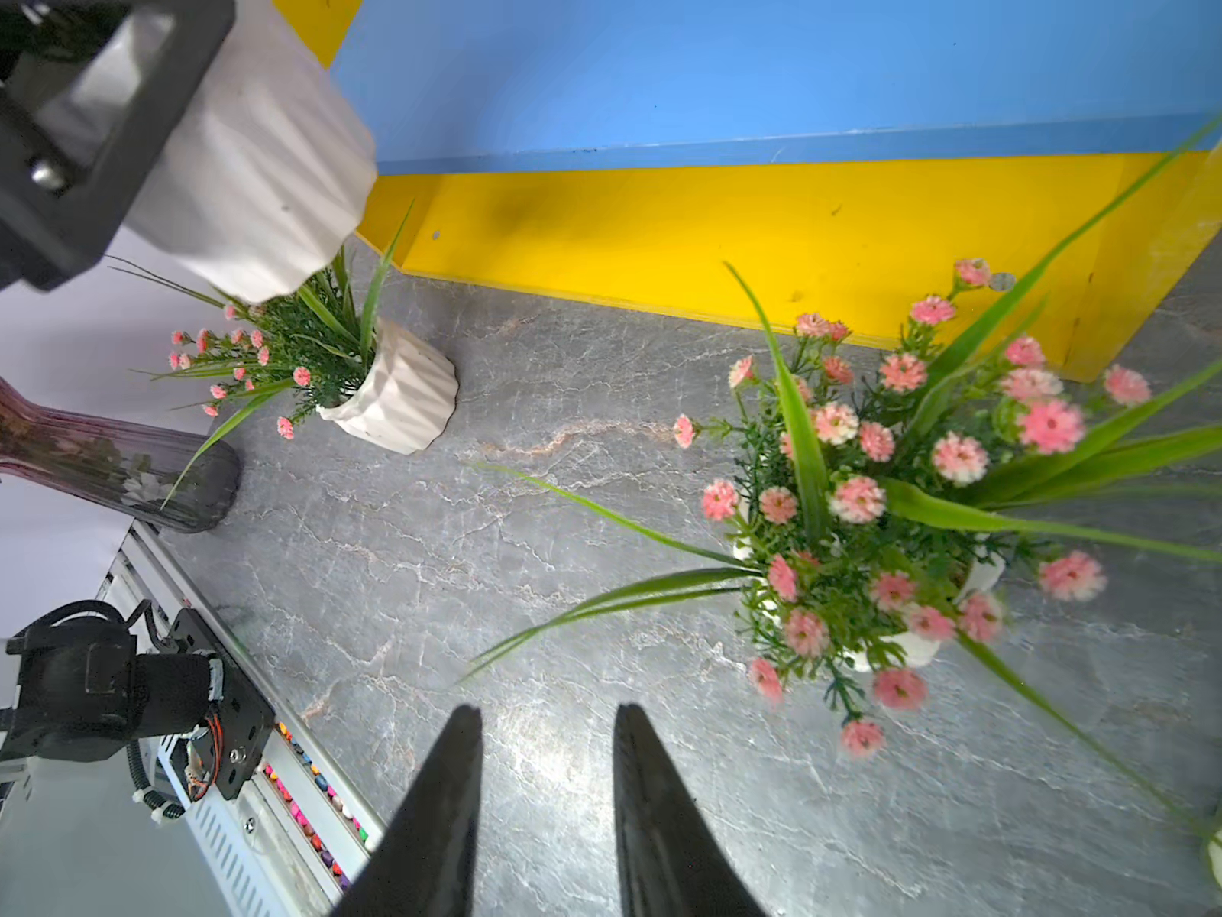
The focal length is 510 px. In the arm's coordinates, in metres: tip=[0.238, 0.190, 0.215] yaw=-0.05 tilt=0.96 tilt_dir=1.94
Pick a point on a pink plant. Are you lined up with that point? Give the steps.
Pink plant: at (899, 507)
Going straight down, the gripper lands at: (750, 697)
Error right in the image ≈ 0.069 m
Error up in the image ≈ 0.049 m
Image right, in the arm's axes = (cos(yaw), sin(yaw)) = (cos(-0.05), sin(-0.05)) = (0.999, -0.050)
Image up, in the arm's axes = (-sin(yaw), cos(yaw)) = (0.050, 0.999)
Move = error right * image right + error up * image up = 0.069 * (0.999, -0.050) + 0.049 * (0.050, 0.999) = (0.071, 0.046) m
Target = tip + move = (0.238, 0.190) + (0.071, 0.046) = (0.309, 0.236) m
Distance to move = sqrt(0.071^2 + 0.046^2) = 0.085 m
Lined up (within 0.02 m)? 0.085 >= 0.02, so no
